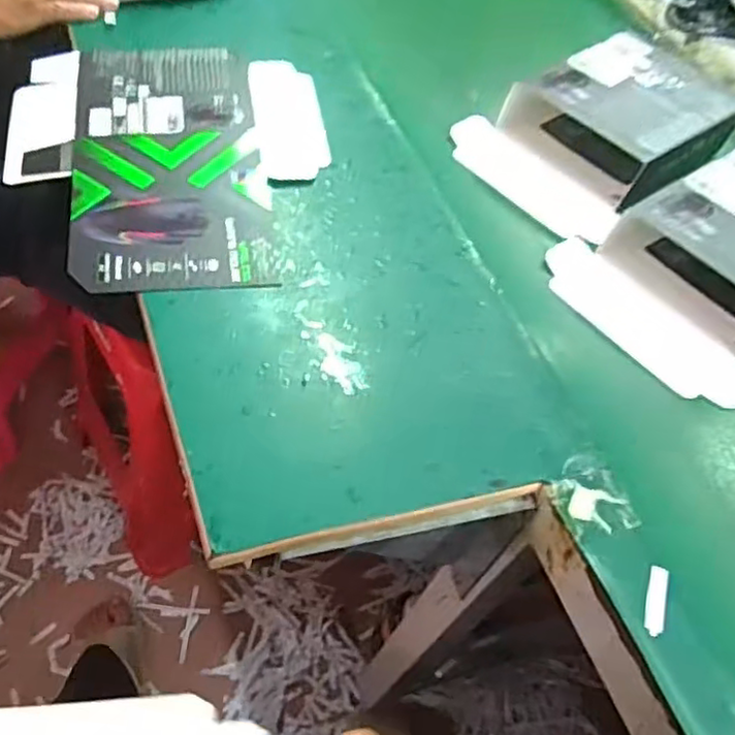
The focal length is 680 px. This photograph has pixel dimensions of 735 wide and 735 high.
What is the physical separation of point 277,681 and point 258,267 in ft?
2.596

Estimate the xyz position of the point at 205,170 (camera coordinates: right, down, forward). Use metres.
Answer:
(-0.164, -0.184, 0.678)

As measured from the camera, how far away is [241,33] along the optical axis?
855 mm

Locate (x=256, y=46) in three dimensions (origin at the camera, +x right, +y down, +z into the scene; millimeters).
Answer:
(-139, -358, 837)

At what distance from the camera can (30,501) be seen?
120.6 centimetres

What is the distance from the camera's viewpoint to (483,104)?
84.4cm

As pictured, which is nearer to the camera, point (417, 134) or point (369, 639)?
point (417, 134)

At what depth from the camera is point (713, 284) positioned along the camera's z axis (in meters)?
0.679

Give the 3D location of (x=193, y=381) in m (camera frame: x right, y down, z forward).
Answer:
(-0.139, 0.013, 0.514)

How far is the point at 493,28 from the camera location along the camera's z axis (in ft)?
3.184

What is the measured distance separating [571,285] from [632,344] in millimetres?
75

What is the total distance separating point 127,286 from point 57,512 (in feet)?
2.701

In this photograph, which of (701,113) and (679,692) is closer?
(679,692)

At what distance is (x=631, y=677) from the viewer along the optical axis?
448 millimetres

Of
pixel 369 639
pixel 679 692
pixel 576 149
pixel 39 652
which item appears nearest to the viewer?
pixel 679 692

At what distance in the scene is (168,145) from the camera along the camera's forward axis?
0.695 meters

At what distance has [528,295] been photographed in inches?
24.99

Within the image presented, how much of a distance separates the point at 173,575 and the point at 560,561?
876mm

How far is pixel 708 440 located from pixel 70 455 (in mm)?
1135

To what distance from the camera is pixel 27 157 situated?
0.654 metres

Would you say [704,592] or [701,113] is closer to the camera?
[704,592]

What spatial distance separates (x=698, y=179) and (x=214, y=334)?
468 millimetres

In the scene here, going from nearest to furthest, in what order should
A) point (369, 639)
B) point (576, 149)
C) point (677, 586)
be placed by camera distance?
point (677, 586)
point (576, 149)
point (369, 639)
